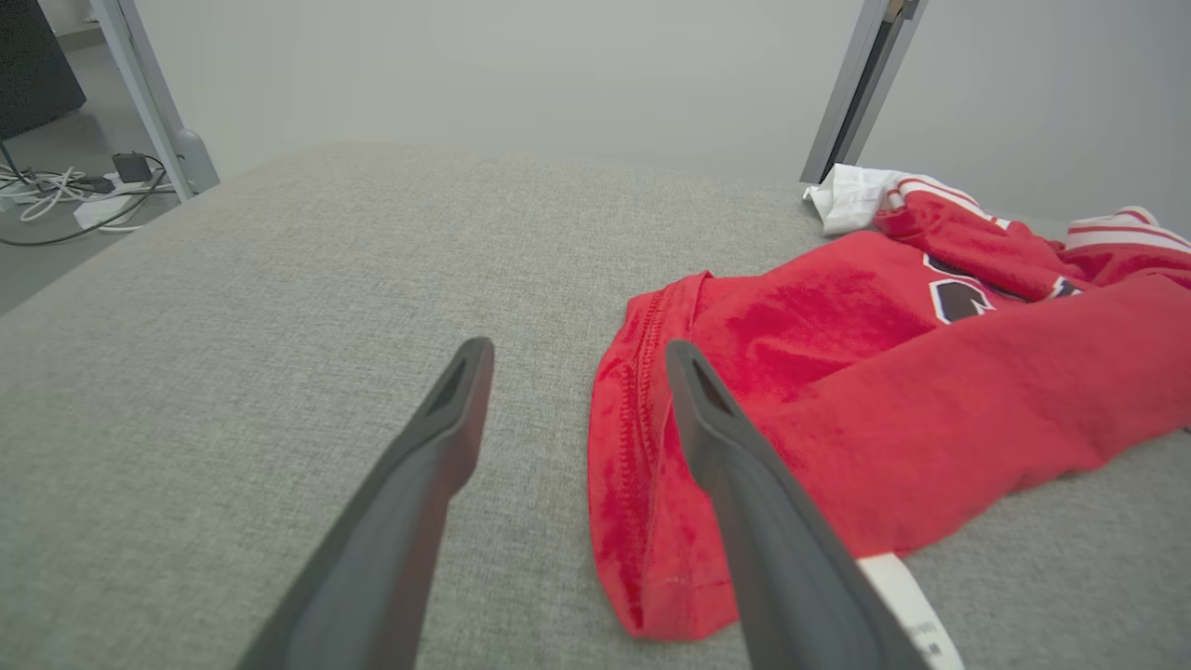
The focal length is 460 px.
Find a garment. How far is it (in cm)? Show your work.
Position in the image: (949, 359)
Opposite edges: (822, 247), (949, 533)
Size in the image = sqrt((949 - 822)^2 + (533 - 247)^2) = 313 px
Actual size ≈ 11.9 cm
Distance = focal length * actual size / size in the image = 460 * 11.9 / 313 = 17.5 cm
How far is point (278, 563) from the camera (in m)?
0.13
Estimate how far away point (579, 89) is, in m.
0.64
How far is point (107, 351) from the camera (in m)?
0.19
